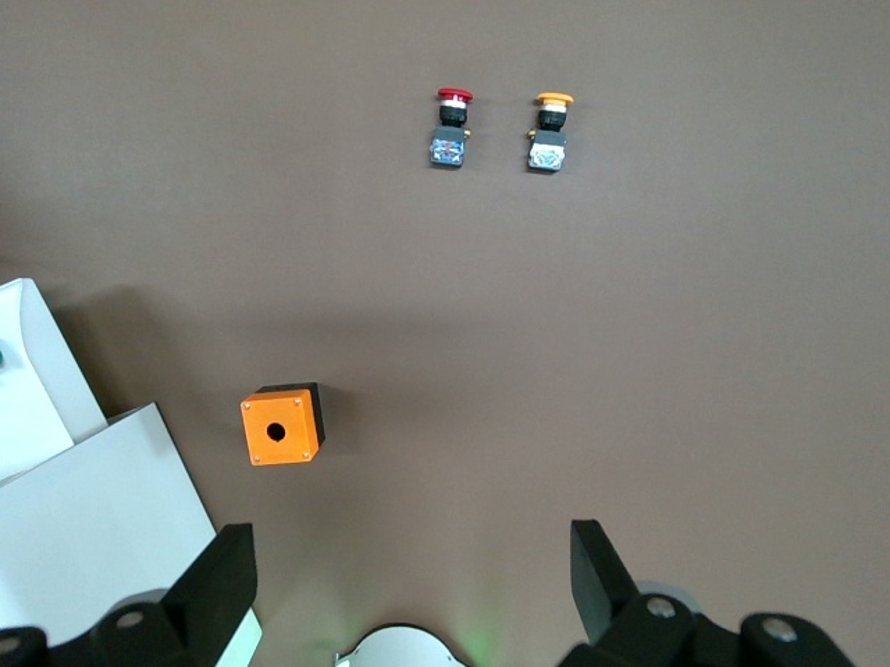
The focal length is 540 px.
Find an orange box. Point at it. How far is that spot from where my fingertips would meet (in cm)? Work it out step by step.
Where the fingertips would meet: at (412, 531), depth ≈ 16.4 cm
Orange box: at (282, 413), depth ≈ 60.6 cm
Ahead = object depth − fingertip depth = 60.6 − 16.4 = 44.2 cm
Right of the fingertips ≈ -17.5 cm
Down from the fingertips ≈ 2.8 cm
Straight-line distance = √(ahead² + right² + down²) = √(44.2² + (-17.5)² + 2.8²) = 47.6 cm
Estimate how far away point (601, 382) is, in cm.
64.6
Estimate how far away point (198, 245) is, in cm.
63.8
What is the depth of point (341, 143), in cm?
60.7
